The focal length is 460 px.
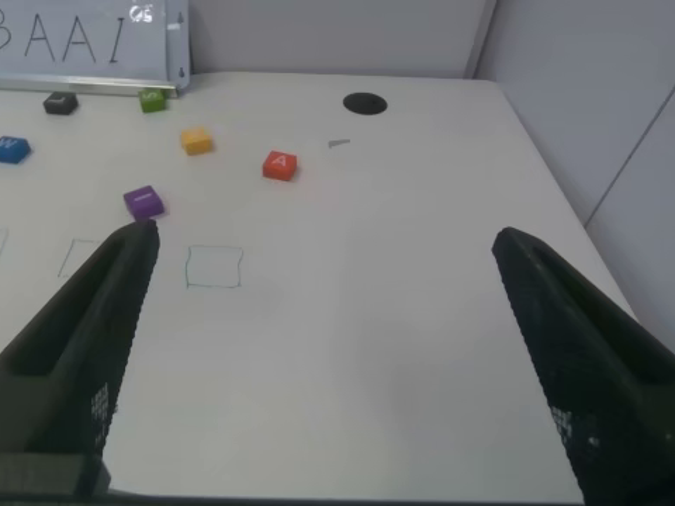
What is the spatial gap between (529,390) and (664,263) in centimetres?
17.7

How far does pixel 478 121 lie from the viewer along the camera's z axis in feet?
2.015

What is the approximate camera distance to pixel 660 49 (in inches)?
16.34

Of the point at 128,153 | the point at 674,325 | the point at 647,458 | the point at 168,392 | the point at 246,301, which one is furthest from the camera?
the point at 128,153

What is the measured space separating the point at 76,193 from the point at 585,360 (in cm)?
48.5

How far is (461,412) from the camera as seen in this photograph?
33.0cm

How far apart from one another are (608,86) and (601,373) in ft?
1.573

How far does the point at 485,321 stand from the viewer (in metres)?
0.390

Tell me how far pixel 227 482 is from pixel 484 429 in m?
0.177

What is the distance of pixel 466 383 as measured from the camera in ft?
1.142

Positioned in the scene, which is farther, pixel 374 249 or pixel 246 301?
pixel 374 249

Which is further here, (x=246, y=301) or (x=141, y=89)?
(x=141, y=89)

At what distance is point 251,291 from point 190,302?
5.2cm

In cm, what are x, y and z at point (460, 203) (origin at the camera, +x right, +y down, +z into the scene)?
(12.7, -5.2, 49.3)

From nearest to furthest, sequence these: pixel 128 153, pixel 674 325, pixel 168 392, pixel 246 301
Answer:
pixel 168 392
pixel 246 301
pixel 674 325
pixel 128 153

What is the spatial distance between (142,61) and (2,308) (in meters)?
0.375

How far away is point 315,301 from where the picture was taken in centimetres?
38.6

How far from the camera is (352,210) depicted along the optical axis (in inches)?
18.56

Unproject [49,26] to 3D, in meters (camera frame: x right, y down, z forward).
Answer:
(-0.374, -0.296, 0.557)

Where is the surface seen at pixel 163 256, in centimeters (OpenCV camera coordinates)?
(-15.9, 0.3, 40.3)

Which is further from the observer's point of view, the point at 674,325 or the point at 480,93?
the point at 480,93

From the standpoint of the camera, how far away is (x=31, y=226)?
0.412 meters

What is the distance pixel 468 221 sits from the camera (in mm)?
475
